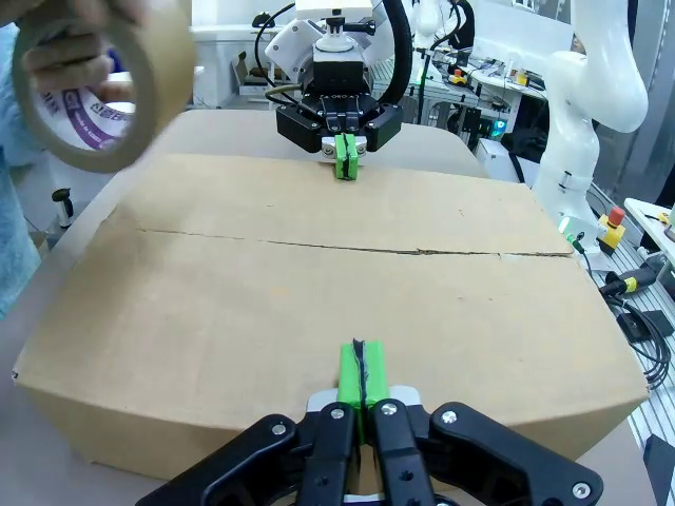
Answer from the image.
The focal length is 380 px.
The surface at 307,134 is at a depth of 33.4 cm.
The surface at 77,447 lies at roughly 18.2 cm from the camera.
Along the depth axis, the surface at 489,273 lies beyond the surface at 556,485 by 17.0 cm.
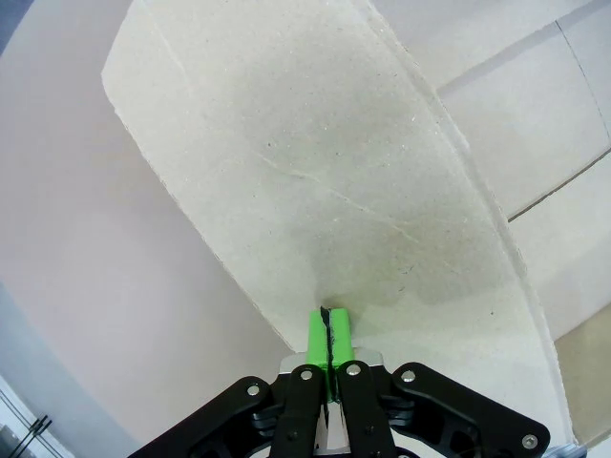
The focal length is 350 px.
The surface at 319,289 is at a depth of 14.0 cm.
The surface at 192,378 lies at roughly 29.8 cm from the camera.
